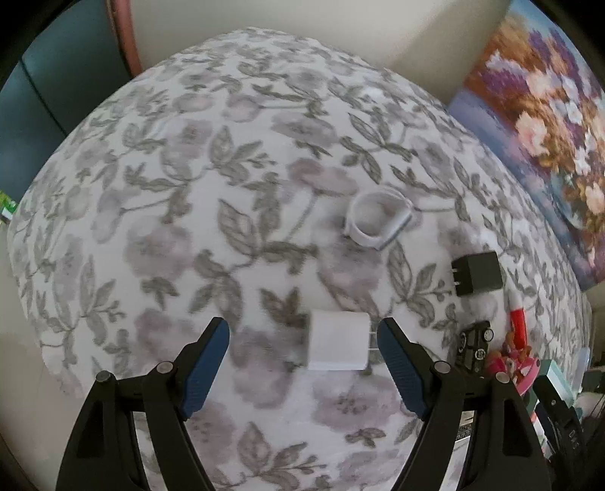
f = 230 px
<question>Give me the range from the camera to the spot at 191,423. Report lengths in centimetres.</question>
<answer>Approx. 13.6 cm.</answer>
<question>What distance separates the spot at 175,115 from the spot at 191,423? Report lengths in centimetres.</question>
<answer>Approx. 33.3 cm.</answer>
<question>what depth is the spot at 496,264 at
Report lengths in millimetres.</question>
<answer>Approx. 178 mm.</answer>
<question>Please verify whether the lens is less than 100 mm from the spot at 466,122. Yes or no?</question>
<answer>No.</answer>
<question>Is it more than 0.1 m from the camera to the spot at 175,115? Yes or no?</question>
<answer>Yes.</answer>
